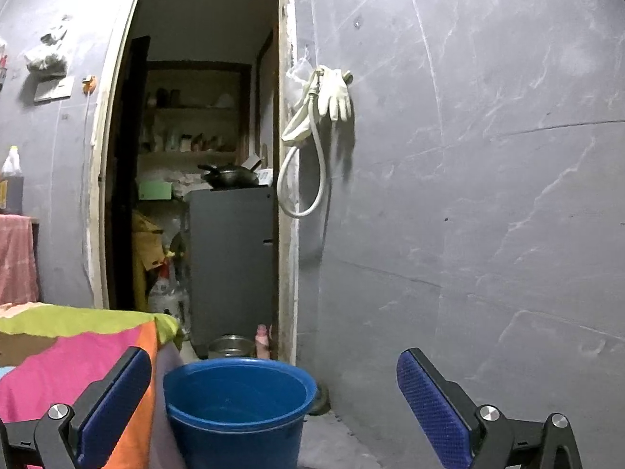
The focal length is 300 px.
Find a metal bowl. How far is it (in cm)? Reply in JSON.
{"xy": [230, 347], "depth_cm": 135.0}
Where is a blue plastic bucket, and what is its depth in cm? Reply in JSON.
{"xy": [242, 428], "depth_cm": 34.6}
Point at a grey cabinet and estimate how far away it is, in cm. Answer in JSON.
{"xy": [233, 265], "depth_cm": 141.7}
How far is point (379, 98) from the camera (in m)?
0.685
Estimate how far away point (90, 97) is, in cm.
80.5
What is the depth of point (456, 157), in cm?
47.5
